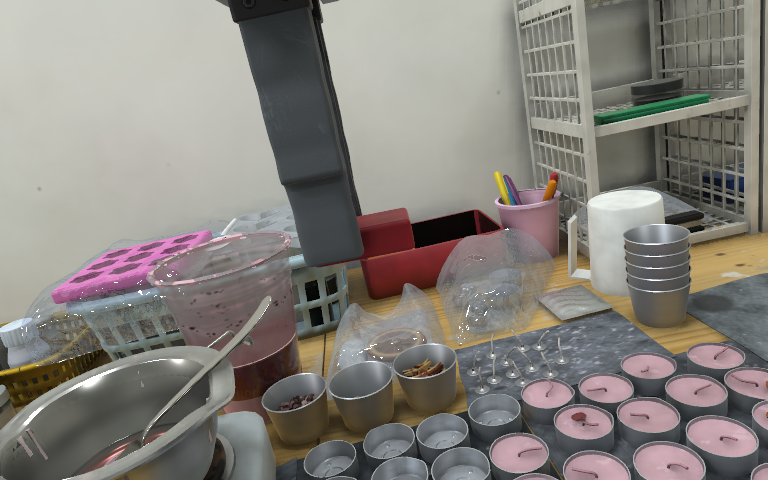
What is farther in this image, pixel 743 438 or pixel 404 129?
pixel 404 129

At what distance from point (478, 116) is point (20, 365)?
667mm

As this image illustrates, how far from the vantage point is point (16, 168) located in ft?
2.469

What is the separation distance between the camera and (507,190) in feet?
2.357

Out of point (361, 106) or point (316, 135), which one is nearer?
point (316, 135)

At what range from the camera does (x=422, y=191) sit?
0.808 metres

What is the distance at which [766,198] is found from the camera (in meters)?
0.625

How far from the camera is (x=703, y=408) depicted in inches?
13.89

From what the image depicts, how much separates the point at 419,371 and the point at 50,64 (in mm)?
661

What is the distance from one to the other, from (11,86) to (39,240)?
22.2 cm

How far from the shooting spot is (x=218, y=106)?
75.1cm

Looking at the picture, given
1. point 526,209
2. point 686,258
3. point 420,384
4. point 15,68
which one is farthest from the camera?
point 15,68

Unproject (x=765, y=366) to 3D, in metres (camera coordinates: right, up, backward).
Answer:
(0.294, -0.097, -0.403)

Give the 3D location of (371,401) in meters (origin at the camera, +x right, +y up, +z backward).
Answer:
(-0.010, -0.127, -0.411)

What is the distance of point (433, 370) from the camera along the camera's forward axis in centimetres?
44.5

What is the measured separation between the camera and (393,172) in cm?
79.7

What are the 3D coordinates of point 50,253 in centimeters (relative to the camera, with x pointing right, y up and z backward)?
(-50.4, -2.0, -79.0)

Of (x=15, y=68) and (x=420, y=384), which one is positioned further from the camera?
(x=15, y=68)

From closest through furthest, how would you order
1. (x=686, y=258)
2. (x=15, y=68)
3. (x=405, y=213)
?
1. (x=405, y=213)
2. (x=686, y=258)
3. (x=15, y=68)

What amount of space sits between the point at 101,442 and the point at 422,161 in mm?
570

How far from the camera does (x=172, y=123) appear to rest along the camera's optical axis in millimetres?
752

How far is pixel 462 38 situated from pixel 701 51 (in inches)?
14.32

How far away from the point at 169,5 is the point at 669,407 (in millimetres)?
741
